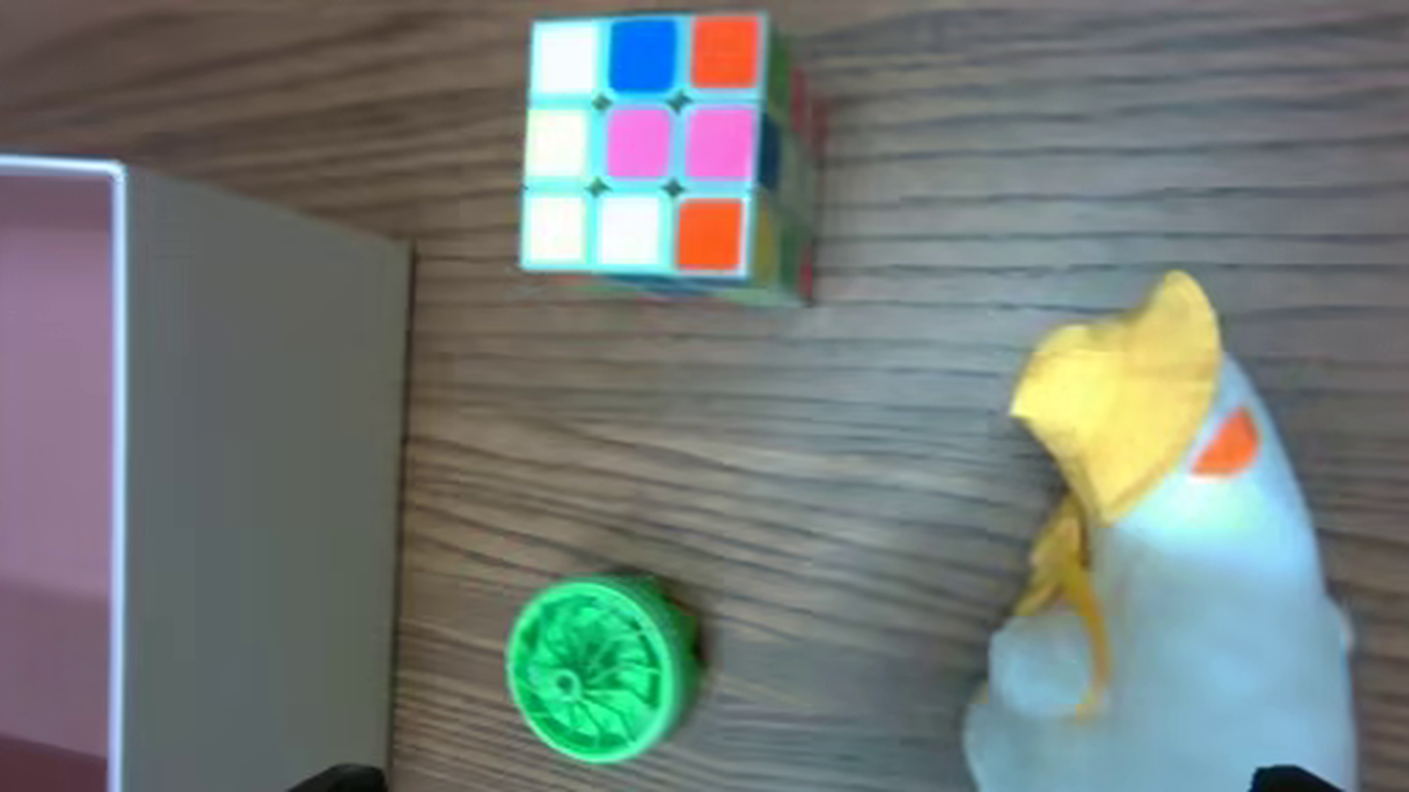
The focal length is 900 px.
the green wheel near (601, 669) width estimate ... 53 millimetres
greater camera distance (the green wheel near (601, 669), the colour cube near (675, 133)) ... the green wheel
